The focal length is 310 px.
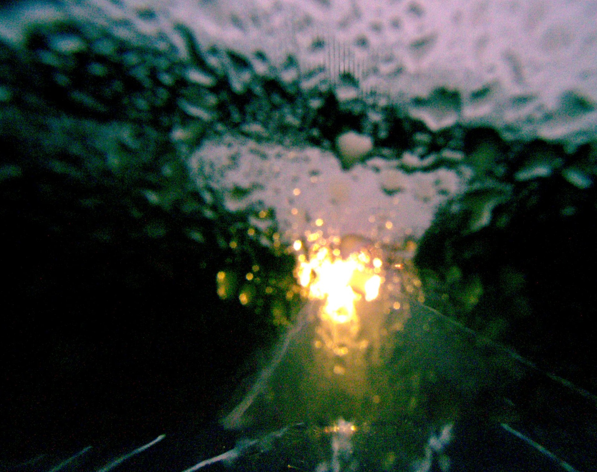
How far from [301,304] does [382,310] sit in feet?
14.1

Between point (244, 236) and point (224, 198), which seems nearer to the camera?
point (244, 236)

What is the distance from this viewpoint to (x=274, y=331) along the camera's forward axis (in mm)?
8018

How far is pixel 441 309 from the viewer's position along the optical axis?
897 cm

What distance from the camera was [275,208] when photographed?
30596mm

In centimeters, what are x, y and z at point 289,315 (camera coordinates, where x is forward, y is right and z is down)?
(1029, -30, 265)

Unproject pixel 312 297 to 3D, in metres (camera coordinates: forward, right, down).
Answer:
(15.54, 0.73, 3.11)

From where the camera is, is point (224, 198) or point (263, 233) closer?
point (263, 233)

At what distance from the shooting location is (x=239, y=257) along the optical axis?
2322cm

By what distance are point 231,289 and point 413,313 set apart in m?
9.47

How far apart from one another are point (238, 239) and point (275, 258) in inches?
463

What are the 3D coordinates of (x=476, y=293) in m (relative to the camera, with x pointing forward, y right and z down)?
(12.19, 7.62, 2.44)

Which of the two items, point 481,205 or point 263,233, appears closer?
point 263,233

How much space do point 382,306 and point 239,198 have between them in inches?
2219

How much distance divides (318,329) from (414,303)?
4612 millimetres

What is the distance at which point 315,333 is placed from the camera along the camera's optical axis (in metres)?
7.26

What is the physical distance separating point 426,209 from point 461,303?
33.8 metres

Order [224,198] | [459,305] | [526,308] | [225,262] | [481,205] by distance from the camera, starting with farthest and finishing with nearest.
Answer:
[224,198]
[481,205]
[225,262]
[459,305]
[526,308]

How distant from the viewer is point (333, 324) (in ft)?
25.3

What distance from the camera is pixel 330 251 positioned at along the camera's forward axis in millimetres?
3038

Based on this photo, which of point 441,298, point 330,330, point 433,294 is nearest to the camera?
point 330,330

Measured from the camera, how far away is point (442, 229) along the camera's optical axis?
41009 millimetres

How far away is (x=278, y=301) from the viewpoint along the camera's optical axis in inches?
529
